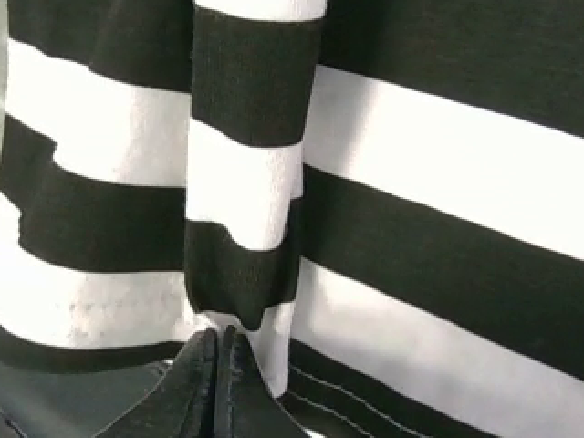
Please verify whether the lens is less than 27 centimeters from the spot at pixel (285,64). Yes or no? Yes.
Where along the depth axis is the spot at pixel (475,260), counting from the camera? Roughly 12.4 centimeters from the viewpoint.
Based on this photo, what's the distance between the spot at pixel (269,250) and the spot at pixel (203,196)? Approximately 1.6 centimeters.
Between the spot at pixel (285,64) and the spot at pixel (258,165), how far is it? roughly 1.7 centimeters
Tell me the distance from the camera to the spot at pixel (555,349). Looks like 12.1 centimeters.
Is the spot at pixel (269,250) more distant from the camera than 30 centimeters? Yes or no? No.
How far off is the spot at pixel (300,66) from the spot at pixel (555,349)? The distance is about 6.3 centimeters.
